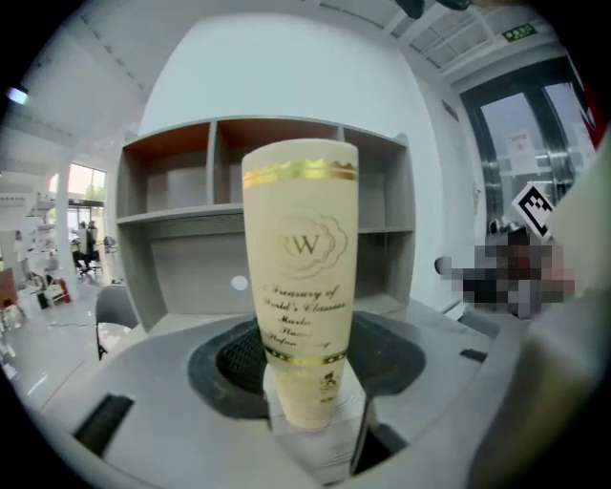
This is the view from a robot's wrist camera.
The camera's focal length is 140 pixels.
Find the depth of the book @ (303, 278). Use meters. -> 0.050 m
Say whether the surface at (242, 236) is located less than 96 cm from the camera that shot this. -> yes
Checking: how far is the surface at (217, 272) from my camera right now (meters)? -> 0.389 m
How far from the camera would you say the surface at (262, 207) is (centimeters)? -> 5.0 cm
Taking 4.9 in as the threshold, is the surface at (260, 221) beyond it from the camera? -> no
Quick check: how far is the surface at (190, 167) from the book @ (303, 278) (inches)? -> 18.9 in
